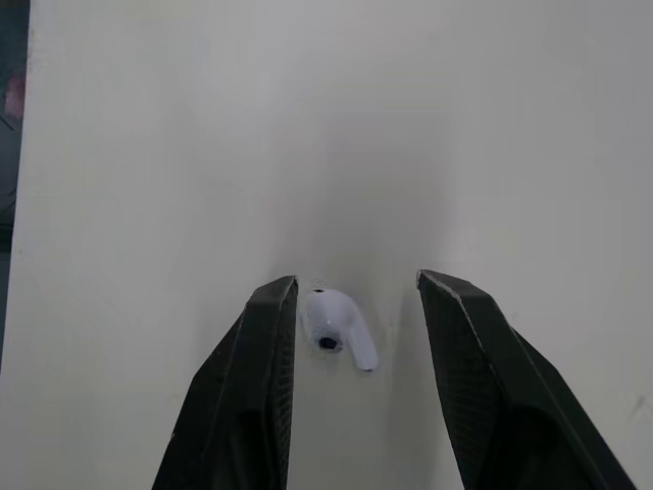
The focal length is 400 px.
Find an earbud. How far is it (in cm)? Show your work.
Position in the image: (334, 319)
Edges: (313, 342), (364, 321)
Size in the image = sqrt((364 - 313)**2 + (342 - 321)**2) = 55 px
Actual size ~ 1.5 cm
Distance = focal length * actual size / size in the image = 400 * 1.5 / 55 = 10.9 cm
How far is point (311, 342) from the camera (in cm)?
10.8
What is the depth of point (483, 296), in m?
0.075
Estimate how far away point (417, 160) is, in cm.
11.4
